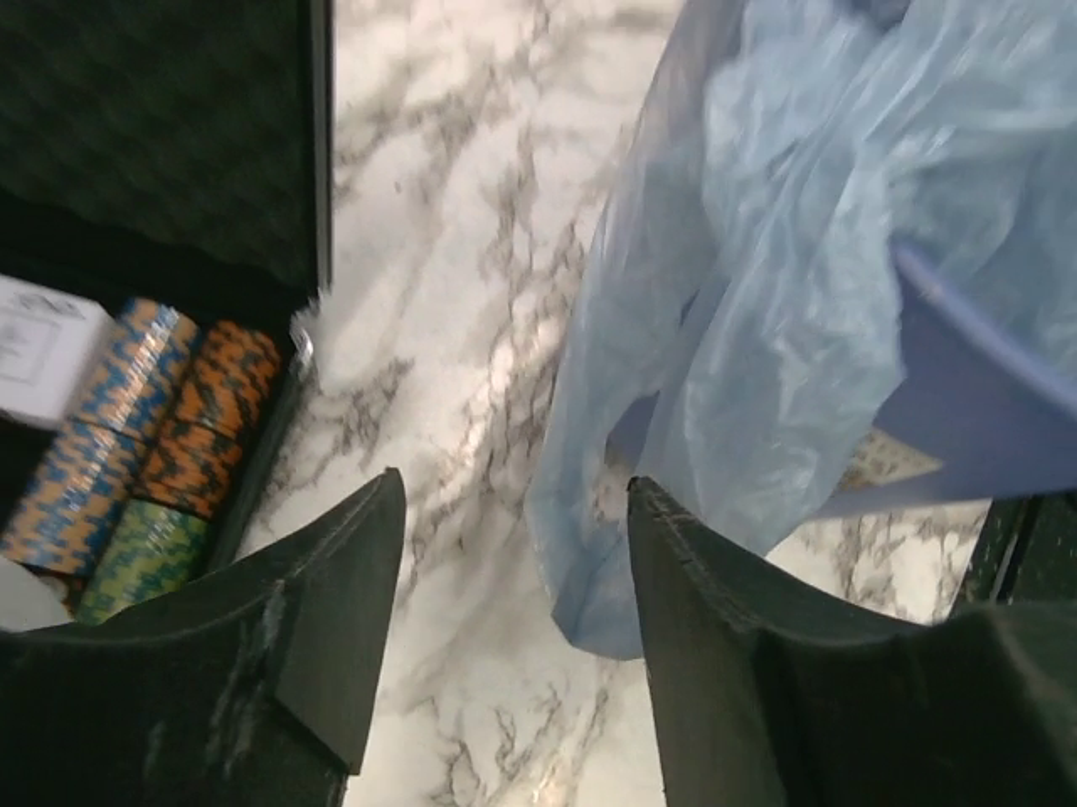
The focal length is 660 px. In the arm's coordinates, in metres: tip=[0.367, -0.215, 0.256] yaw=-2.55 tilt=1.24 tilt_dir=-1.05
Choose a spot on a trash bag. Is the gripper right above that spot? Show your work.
Trash bag: at (813, 133)
Spot straight below the gripper: (450, 591)
Gap right in the picture ≈ 0.059 m
Gap up in the picture ≈ 0.074 m
Picture right, in the arm's axes = (cos(yaw), sin(yaw)) = (cos(-2.55), sin(-2.55)) = (-0.830, -0.558)
Picture up, in the arm's axes = (-sin(yaw), cos(yaw)) = (0.558, -0.830)
Move = gap right * picture right + gap up * picture up = 0.059 * (-0.830, -0.558) + 0.074 * (0.558, -0.830) = (-0.008, -0.094) m
New position = tip + move = (0.367, -0.215) + (-0.008, -0.094) = (0.359, -0.309) m
Length of the move = sqrt((-0.008)^2 + (-0.094)^2) = 0.094 m
Lined up (within 0.02 m)? 0.094 >= 0.02, so no
